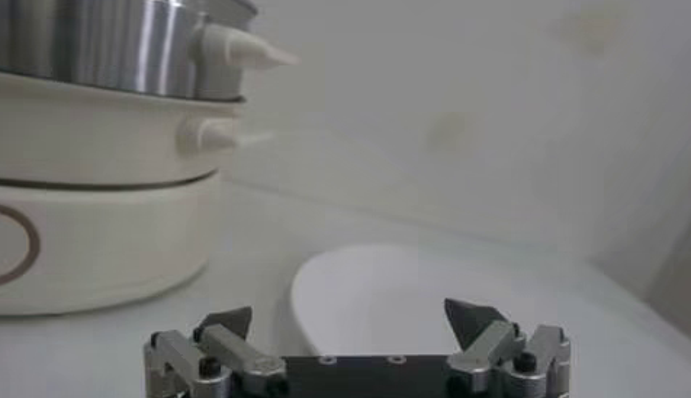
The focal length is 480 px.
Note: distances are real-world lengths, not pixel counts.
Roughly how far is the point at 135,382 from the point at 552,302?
1.281 feet

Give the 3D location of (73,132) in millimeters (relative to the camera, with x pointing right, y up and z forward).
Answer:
(-154, 37, 263)

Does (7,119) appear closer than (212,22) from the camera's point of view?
Yes

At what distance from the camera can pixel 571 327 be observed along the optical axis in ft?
1.453

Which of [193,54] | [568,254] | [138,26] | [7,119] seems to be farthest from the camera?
[568,254]

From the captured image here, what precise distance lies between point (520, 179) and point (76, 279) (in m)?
0.604

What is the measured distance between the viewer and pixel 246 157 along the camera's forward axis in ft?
2.313

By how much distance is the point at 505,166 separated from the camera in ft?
2.319

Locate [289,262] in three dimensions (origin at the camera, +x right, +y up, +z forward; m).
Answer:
(-0.056, -0.062, 0.472)

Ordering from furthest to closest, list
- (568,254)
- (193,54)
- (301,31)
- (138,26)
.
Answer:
1. (568,254)
2. (301,31)
3. (193,54)
4. (138,26)

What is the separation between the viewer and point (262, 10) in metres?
0.665

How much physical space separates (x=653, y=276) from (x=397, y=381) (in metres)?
0.758

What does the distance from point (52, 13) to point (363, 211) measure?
1.698ft

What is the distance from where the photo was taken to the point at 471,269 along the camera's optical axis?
0.511 m

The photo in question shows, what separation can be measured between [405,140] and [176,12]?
1.489 feet

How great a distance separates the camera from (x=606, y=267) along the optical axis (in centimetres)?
74.2

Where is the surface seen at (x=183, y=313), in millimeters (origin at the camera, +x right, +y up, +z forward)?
(-117, -82, 340)

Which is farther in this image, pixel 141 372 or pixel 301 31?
pixel 301 31

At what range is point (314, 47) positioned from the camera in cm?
67.5

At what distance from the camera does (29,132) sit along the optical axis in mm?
253

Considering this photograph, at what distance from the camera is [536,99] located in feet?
2.246

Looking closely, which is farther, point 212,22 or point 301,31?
point 301,31

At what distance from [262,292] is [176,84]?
7.22 inches
